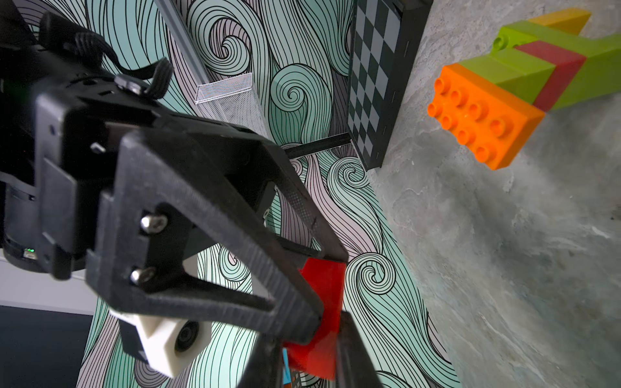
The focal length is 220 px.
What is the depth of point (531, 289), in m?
0.25
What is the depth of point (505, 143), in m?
0.12
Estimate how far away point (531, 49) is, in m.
0.14
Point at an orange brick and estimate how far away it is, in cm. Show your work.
Position in the image: (490, 120)
Opposite edges: (435, 91), (523, 144)
Span in pixels = sqrt((523 - 435)^2 + (144 - 91)^2) = 103 px
Actual span ≈ 6.0 cm
Depth = focal length * actual span / span in pixels = 220 * 6.0 / 103 = 12.8 cm
